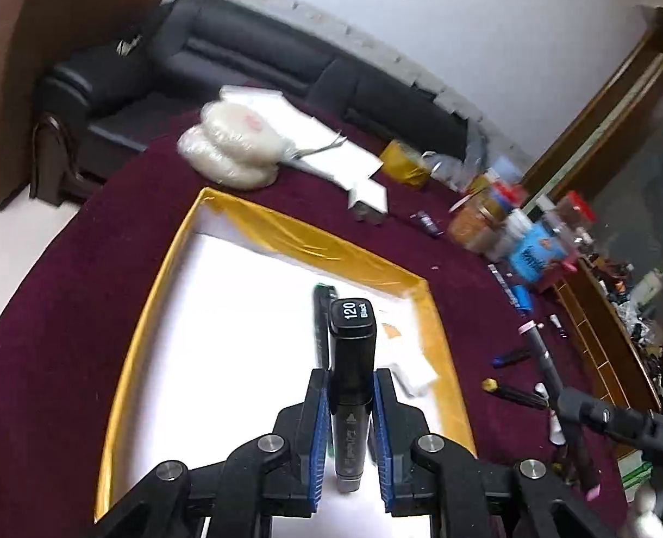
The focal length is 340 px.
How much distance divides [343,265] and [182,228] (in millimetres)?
150

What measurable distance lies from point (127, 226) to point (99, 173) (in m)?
1.005

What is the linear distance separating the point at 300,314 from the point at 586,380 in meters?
0.661

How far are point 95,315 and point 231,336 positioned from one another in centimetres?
9.5

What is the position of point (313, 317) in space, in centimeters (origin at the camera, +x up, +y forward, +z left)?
(-3.9, 26.9, 1.4)

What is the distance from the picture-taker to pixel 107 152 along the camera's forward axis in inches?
34.73

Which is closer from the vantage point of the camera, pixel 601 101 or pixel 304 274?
pixel 304 274

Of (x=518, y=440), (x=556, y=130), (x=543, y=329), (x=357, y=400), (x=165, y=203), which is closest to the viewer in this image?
(x=357, y=400)

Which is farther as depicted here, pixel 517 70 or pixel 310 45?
pixel 517 70

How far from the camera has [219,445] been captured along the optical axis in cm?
16.3

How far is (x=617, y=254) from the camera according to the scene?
1.160 metres

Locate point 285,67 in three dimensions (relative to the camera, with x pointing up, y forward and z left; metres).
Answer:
(0.884, 1.265, 0.211)

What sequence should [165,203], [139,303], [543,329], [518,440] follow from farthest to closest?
[543,329] → [518,440] → [165,203] → [139,303]

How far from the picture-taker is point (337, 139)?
588 millimetres

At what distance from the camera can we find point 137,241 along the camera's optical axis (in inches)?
8.88

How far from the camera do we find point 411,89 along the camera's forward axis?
1463 millimetres

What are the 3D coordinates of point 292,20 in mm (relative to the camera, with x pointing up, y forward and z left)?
(1231, 1317, 208)

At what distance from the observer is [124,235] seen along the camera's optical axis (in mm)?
222

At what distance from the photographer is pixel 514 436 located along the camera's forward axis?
305mm

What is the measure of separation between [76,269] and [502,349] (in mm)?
493

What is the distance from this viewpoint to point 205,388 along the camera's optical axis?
0.601 ft

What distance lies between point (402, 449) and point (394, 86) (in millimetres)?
1646

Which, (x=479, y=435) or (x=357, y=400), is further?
(x=479, y=435)
